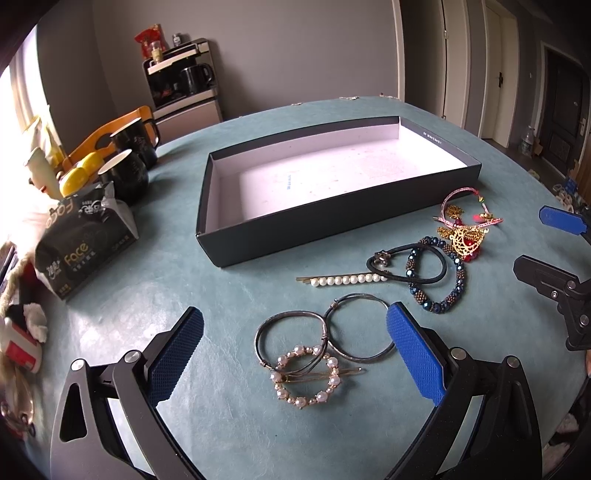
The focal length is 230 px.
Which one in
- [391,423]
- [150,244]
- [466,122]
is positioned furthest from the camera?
[466,122]

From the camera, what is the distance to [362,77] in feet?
4.037

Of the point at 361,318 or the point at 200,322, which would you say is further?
the point at 361,318

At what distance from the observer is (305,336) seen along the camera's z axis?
13.7 centimetres

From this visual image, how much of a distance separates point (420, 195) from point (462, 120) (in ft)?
8.003

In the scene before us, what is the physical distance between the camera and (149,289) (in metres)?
0.181

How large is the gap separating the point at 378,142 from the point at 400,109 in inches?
10.87

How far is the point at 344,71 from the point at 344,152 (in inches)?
55.03

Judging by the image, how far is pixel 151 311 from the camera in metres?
0.163

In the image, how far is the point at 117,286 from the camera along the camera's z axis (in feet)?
0.617

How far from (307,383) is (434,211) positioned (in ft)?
0.637

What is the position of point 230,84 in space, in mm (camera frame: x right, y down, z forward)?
(-400, -990, 1103)

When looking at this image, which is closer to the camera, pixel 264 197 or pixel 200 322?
pixel 200 322

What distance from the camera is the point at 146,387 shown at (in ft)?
0.175

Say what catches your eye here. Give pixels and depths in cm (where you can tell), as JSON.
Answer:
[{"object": "pearl hairpin", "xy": [344, 280], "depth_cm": 15.9}, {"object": "blue bead bracelet", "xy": [449, 284]}, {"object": "pearl ring clip", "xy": [306, 379]}, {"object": "black tissue pack", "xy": [79, 242]}, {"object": "black hair tie", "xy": [406, 264]}, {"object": "empty dark box", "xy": [440, 177], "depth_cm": 17.5}]

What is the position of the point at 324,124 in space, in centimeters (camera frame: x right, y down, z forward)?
(4.1, -16.6, 28.2)

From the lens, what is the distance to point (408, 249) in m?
0.166

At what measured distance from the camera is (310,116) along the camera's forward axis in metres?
0.449
